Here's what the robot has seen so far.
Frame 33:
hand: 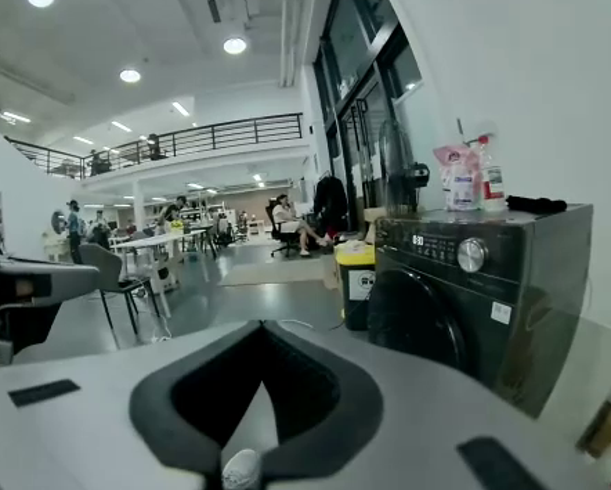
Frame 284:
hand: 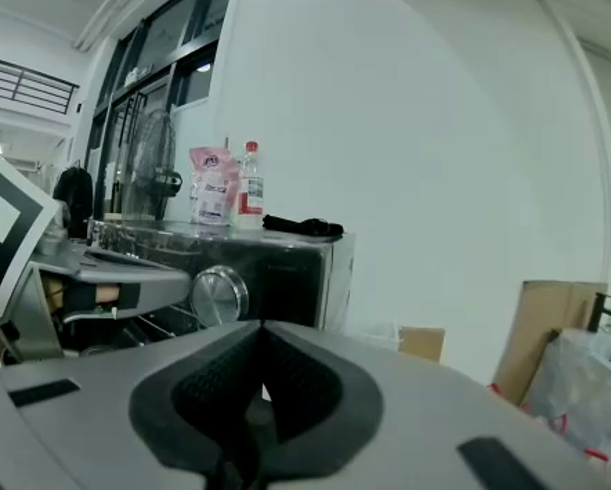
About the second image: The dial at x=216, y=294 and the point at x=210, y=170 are 0.5 metres apart.
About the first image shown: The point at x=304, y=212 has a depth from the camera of 4.6 metres.
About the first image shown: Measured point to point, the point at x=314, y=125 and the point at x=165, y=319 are 4.5 metres apart.
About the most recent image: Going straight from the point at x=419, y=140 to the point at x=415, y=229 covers 0.4 metres.
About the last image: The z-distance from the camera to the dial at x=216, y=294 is 0.2 metres.
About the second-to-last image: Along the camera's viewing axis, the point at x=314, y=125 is 4.2 metres out.
